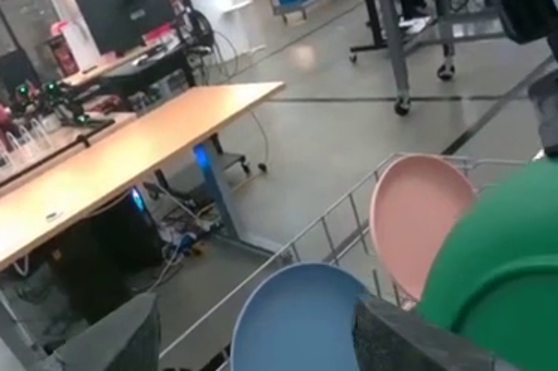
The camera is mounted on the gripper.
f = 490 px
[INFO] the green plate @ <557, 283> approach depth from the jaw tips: 0.06 m.
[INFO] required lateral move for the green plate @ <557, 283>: Right.
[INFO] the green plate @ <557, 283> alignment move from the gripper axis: 0.11 m right, 0.02 m down.
